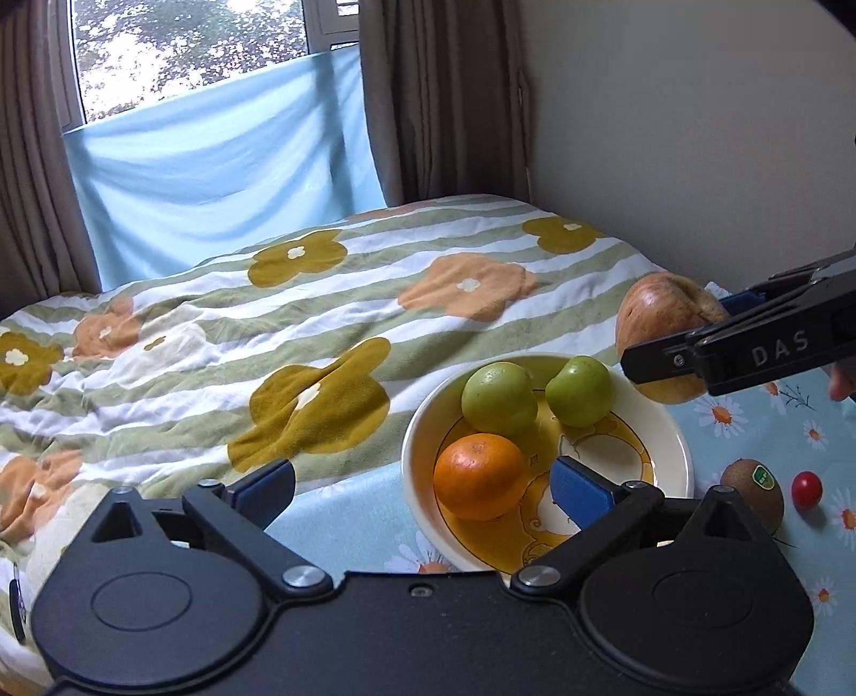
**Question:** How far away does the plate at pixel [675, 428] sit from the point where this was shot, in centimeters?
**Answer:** Depth: 24 cm.

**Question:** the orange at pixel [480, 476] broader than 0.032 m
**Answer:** yes

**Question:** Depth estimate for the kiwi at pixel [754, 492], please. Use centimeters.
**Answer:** The depth is 19 cm.

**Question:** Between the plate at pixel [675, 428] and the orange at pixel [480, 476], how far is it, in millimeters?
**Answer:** About 151 mm apart.

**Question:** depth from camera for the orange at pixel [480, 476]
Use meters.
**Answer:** It's roughly 0.22 m from the lens.

